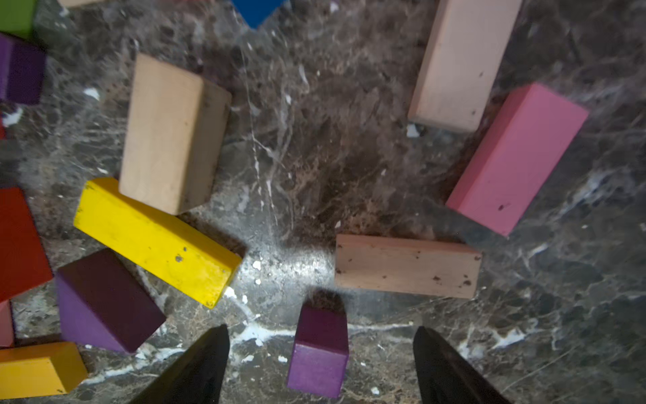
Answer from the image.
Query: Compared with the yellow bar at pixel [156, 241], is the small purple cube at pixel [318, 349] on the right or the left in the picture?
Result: Right.
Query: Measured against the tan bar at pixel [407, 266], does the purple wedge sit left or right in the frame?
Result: Left.
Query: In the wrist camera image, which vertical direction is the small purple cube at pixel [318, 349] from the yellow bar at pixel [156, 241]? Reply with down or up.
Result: Down.
